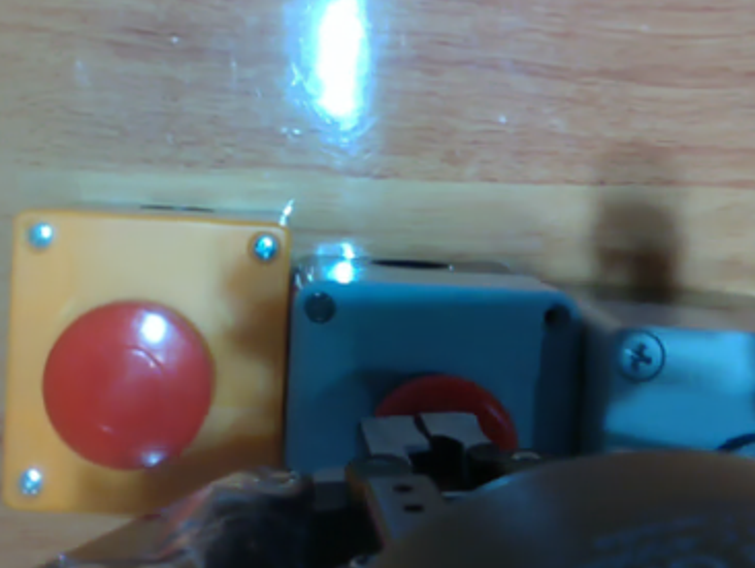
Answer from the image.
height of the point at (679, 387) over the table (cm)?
8.6 cm
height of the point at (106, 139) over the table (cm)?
0.0 cm
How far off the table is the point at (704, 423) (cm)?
8.6 cm
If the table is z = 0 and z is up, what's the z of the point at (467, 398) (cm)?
8.6 cm
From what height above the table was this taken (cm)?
30.1 cm
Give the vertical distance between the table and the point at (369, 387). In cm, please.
7.1 cm
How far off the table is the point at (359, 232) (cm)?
0.0 cm
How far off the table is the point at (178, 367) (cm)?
8.4 cm
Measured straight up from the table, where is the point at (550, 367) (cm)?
6.9 cm
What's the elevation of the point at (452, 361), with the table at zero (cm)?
7.0 cm
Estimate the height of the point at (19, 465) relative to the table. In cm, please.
6.4 cm
